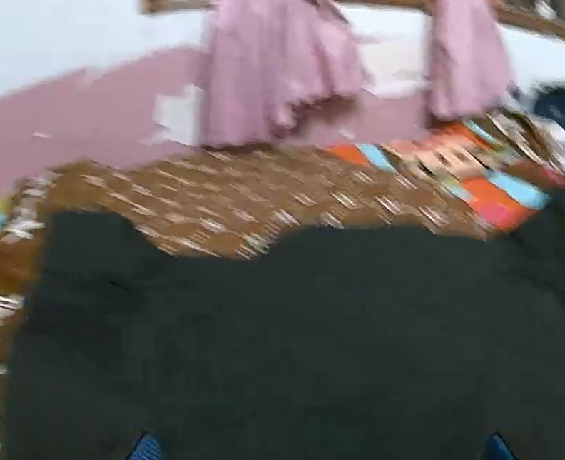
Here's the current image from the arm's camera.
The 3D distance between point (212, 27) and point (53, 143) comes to 537 mm.
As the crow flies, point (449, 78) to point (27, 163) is 1327 mm.
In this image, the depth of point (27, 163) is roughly 1085 mm.
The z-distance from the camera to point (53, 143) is 1096 mm.
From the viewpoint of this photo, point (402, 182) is 695 mm away.
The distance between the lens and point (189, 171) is 1033 mm.
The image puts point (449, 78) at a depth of 1338 mm.
